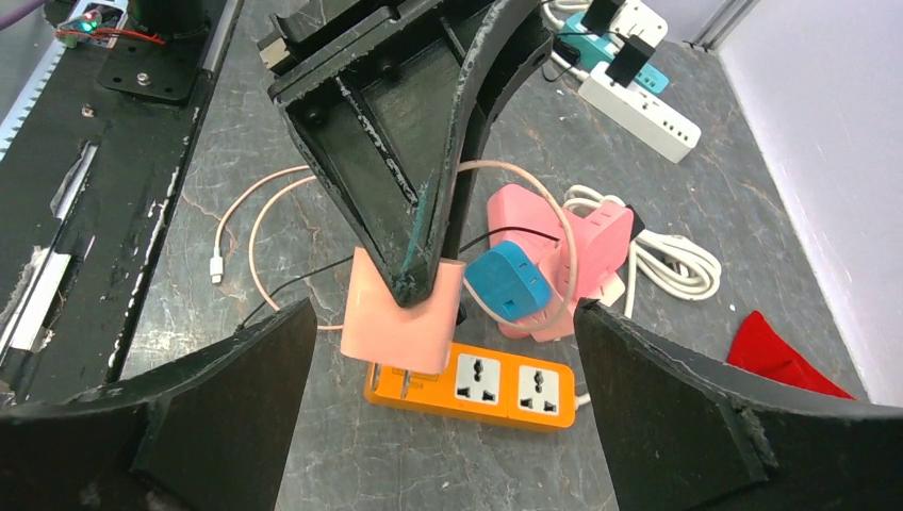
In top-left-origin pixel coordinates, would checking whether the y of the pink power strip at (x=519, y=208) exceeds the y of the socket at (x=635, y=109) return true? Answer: Yes.
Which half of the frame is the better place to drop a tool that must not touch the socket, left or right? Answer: Left.
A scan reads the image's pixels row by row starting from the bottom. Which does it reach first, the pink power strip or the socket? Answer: The pink power strip.
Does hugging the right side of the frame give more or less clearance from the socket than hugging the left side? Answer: Less.
